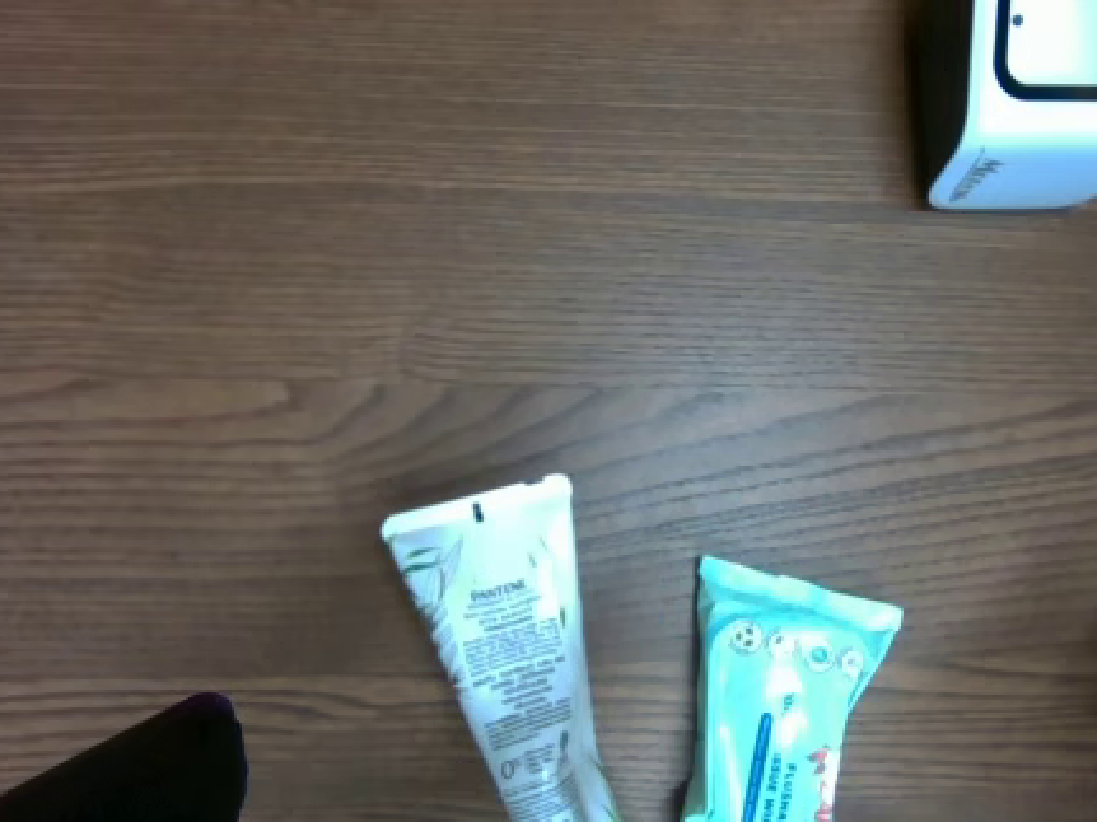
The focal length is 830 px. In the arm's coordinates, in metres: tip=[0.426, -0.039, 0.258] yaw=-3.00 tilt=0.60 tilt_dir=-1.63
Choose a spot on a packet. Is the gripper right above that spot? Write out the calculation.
Packet: at (792, 637)
Going straight down, the gripper lands at: (577, 611)
Error right in the picture ≈ 0.080 m
Error up in the picture ≈ -0.007 m
Picture right, in the arm's axes = (cos(yaw), sin(yaw)) = (cos(-3.00), sin(-3.00)) = (-0.990, -0.141)
Picture up, in the arm's axes = (-sin(yaw), cos(yaw)) = (0.141, -0.990)
Move = error right × picture right + error up × picture up = 0.080 × (-0.990, -0.141) + (-0.007) × (0.141, -0.990) = (-0.080, -0.004) m
New position = tip + move = (0.426, -0.039) + (-0.080, -0.004) = (0.346, -0.043) m
Length of the move = √((-0.080)² + (-0.004)²) = 0.080 m
Lined up (within 0.02 m)? 0.080 ≥ 0.02, so no
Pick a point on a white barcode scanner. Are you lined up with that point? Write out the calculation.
White barcode scanner: at (1042, 80)
Going straight down, the gripper lands at: (577, 611)
Error right in the picture ≈ 0.183 m
Error up in the picture ≈ 0.217 m
Picture right, in the arm's axes = (cos(yaw), sin(yaw)) = (cos(-3.00), sin(-3.00)) = (-0.990, -0.141)
Picture up, in the arm's axes = (-sin(yaw), cos(yaw)) = (0.141, -0.990)
Move = error right × picture right + error up × picture up = 0.183 × (-0.990, -0.141) + 0.217 × (0.141, -0.990) = (-0.151, -0.241) m
New position = tip + move = (0.426, -0.039) + (-0.151, -0.241) = (0.275, -0.280) m
Length of the move = √((-0.151)² + (-0.241)²) = 0.284 m
Lined up (within 0.02 m)? 0.284 ≥ 0.02, so no
